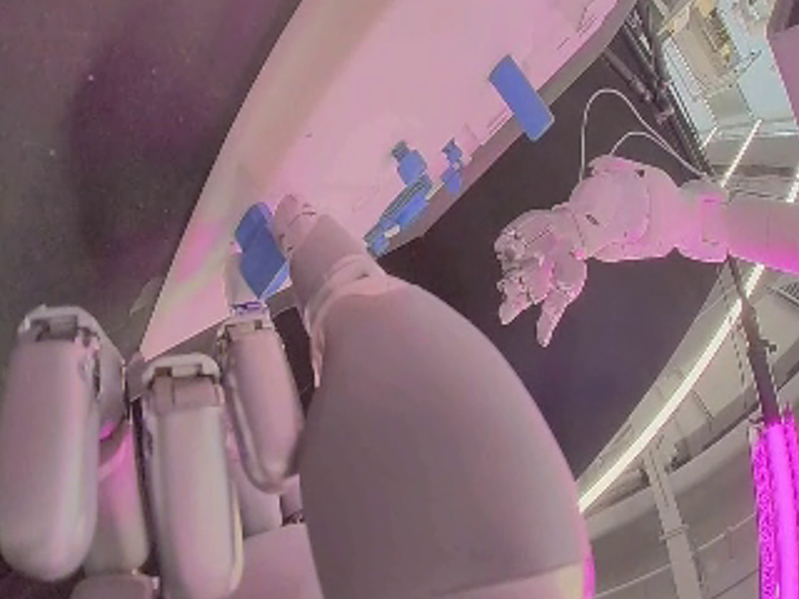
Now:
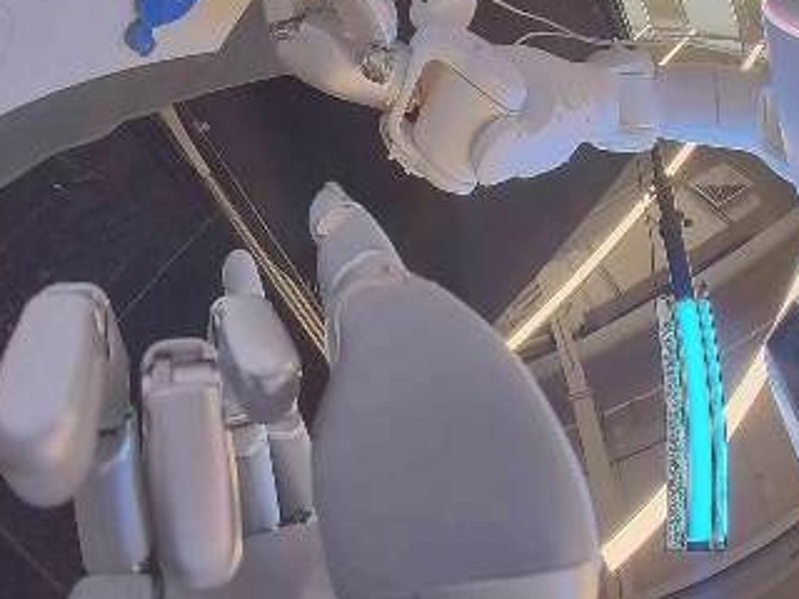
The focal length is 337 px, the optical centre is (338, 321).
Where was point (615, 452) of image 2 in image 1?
[709, 590]
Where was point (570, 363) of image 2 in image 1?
[663, 498]
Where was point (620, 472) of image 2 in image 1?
out of view
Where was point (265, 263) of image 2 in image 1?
hidden
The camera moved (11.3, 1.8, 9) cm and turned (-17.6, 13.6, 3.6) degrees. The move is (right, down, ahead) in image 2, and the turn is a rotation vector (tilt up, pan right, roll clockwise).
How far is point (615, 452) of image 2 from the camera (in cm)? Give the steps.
Same point in image 1: (709, 590)
Lens distortion: too large to triangulate
Estimated depth ≈ 214.0 cm
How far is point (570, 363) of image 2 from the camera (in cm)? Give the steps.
Same point in image 1: (663, 498)
Lens distortion: too large to triangulate
Estimated depth ≈ 232.3 cm
